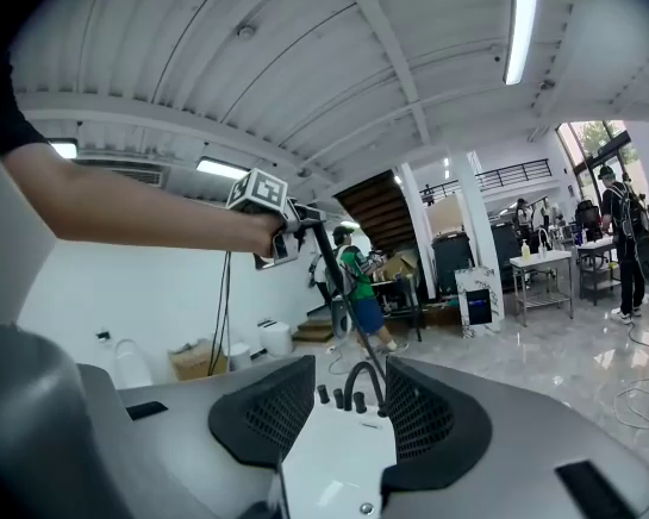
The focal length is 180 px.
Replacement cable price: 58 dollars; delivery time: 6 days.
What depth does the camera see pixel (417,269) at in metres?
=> Approx. 2.69 metres
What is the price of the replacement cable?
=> The replacement cable costs 58 dollars.
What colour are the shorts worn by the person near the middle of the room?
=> The shorts are blue.
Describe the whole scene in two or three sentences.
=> A wide-angle view shows a bright indoor workspace with white walls, a white ribbed ceiling and a shiny floor. An arm reaches in from the left holding a device with a patterned marker cube, while the gripper's dark, perforated jaws fill the foreground. Several people, tables and pieces of equipment are visible in the background, with tall windows on the right.
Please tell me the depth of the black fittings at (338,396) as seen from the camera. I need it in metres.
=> Approx. 0.66 metres
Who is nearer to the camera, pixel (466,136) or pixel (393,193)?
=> Pixel (466,136)
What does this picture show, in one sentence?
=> It shows a gripper camera's view of a white-walled workshop where an arm holds a handheld device and people stand near tables in the background.
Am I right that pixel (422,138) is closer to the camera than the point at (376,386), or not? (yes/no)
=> No
